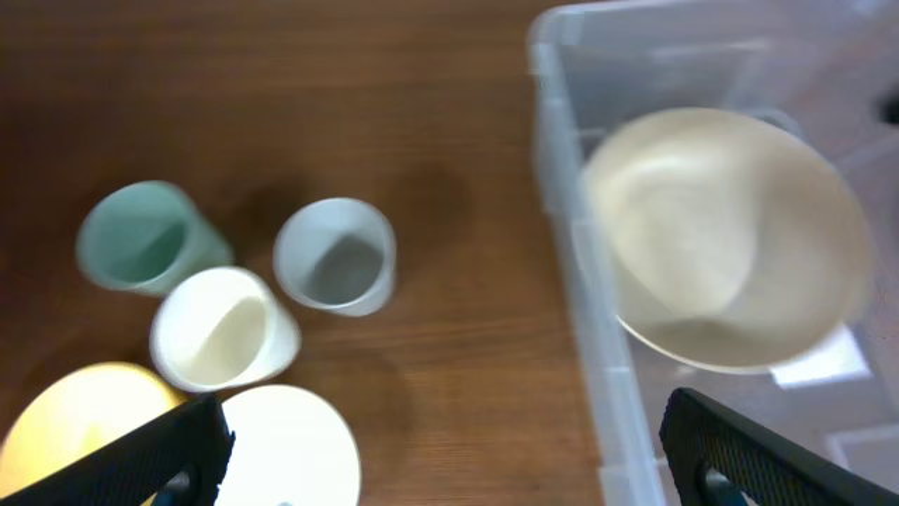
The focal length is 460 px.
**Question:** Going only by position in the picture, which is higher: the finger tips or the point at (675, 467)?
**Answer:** the finger tips

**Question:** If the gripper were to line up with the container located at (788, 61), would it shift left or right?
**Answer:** right

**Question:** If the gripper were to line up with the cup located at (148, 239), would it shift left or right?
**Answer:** left

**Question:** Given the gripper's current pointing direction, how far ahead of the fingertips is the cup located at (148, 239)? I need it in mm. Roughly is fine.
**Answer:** 259

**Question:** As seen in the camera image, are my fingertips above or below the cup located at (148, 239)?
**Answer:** below

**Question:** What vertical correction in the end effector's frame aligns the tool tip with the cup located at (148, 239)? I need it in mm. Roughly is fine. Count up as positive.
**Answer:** -77

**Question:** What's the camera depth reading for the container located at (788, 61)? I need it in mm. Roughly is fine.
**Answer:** 355

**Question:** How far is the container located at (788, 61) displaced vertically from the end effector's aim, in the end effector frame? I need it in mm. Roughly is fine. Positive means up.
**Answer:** 52

